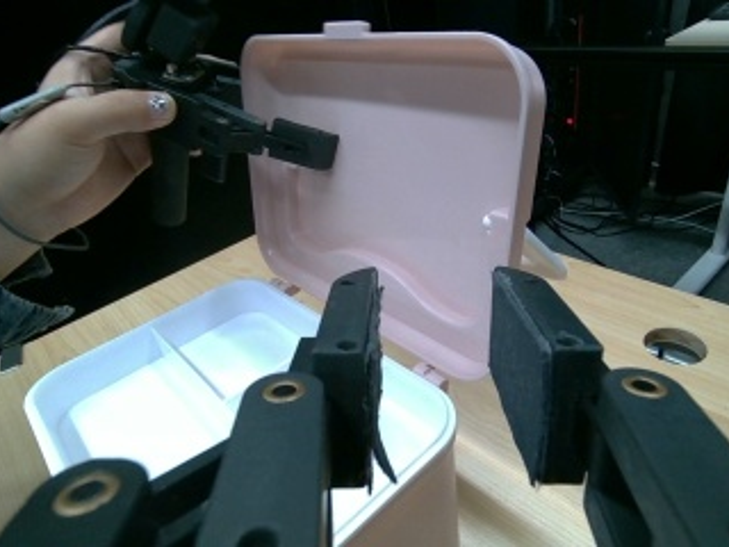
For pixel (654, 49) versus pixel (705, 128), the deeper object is pixel (705, 128).
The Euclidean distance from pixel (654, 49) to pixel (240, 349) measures 1083 millimeters.
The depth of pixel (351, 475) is 77 millimeters.
